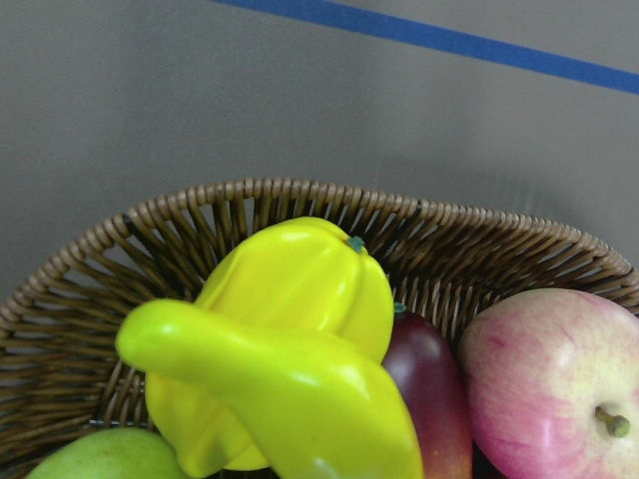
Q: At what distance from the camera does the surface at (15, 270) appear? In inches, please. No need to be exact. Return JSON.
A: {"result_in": 7}
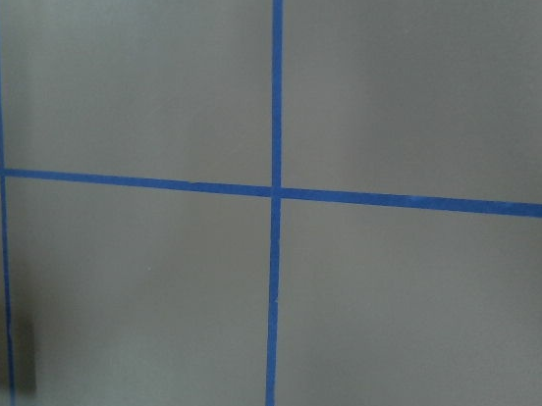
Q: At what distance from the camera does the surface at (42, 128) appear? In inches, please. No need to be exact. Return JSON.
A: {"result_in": 22}
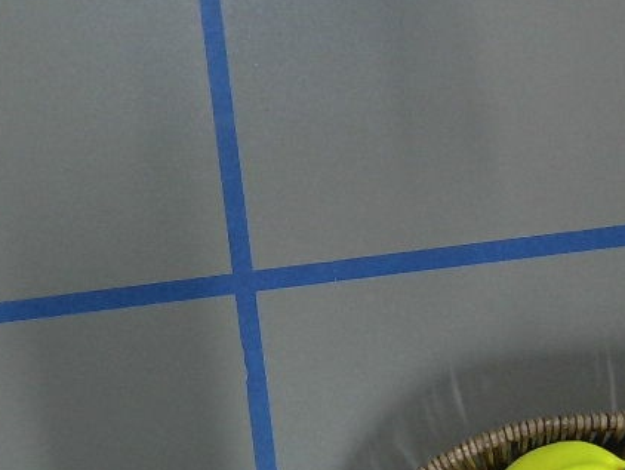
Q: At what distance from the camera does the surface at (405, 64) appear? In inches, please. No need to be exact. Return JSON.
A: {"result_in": 13}
